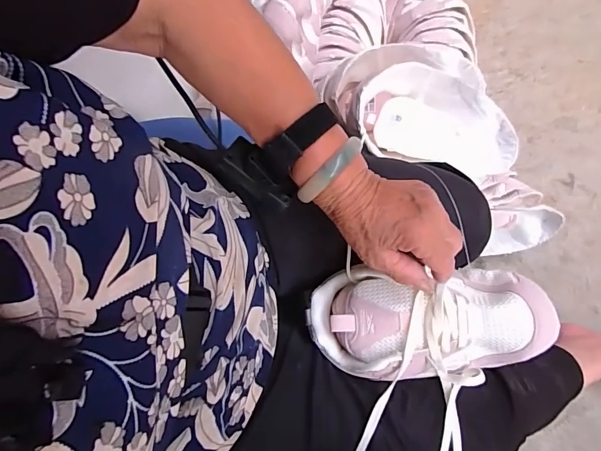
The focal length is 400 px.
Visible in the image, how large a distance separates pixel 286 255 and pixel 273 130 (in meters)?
0.164

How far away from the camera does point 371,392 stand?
14.91 inches

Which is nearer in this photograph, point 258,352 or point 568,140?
point 258,352

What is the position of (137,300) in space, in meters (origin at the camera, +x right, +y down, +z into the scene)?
(-0.088, 0.041, 0.221)

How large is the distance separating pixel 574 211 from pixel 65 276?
0.861 meters

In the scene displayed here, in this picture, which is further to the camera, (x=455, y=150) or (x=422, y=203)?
(x=455, y=150)

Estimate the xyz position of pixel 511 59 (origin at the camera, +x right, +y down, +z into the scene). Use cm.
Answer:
(45.9, -36.1, 85.7)

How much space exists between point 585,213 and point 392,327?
0.631 meters

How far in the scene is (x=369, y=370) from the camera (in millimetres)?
357

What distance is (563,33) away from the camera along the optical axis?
86.5 cm

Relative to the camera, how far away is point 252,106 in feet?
0.948

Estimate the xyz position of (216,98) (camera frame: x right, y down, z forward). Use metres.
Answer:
(-0.061, -0.093, 0.297)

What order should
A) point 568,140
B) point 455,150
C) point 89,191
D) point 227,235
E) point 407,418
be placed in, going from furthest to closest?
point 568,140, point 455,150, point 407,418, point 227,235, point 89,191

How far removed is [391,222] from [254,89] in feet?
0.450

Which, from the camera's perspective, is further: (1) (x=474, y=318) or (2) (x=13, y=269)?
(1) (x=474, y=318)

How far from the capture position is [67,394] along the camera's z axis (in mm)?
201

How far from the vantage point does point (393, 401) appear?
376mm

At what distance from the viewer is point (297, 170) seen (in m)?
0.305

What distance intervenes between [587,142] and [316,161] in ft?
2.499

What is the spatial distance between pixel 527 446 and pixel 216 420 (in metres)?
0.631

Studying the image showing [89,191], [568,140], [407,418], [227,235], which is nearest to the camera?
[89,191]

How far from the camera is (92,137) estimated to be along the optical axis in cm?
21.1

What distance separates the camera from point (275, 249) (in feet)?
1.381
